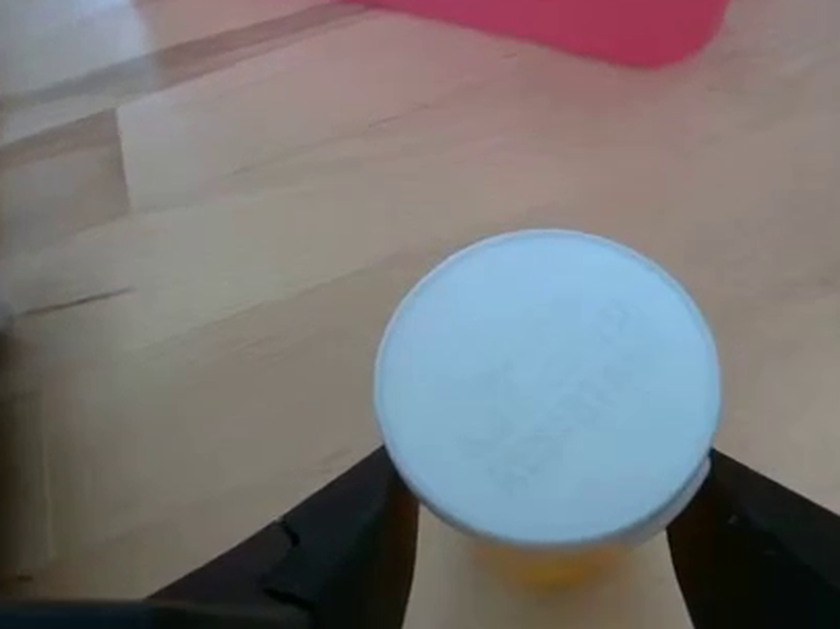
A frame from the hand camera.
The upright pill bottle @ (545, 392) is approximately 1.7 in in width.
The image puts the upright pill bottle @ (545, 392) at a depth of 3.2 in.
